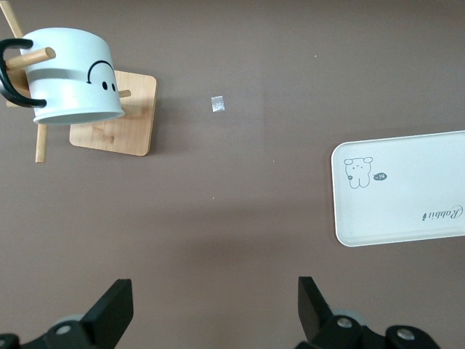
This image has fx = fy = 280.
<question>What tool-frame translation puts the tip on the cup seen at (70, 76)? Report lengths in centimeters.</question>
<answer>left by 15.9 centimetres, then up by 15.4 centimetres, then forward by 13.5 centimetres</answer>
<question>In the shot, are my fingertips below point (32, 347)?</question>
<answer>no</answer>
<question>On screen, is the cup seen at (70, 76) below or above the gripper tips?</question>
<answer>above</answer>
